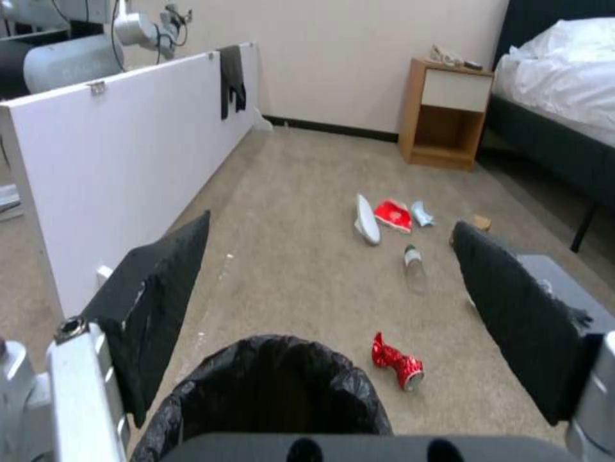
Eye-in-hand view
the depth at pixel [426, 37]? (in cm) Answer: 195.0 cm
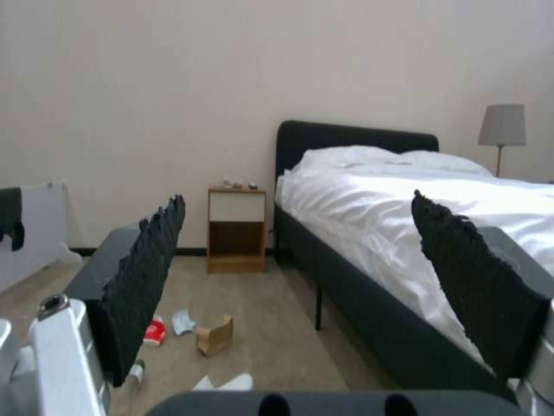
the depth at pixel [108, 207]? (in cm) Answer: 203.2 cm
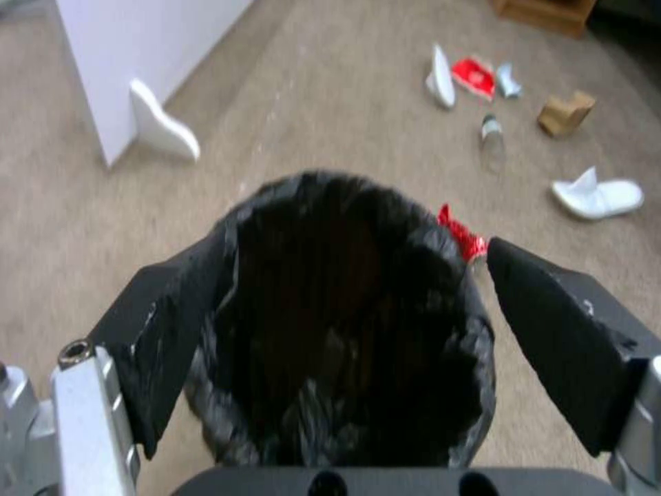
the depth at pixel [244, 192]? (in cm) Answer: 72.7 cm
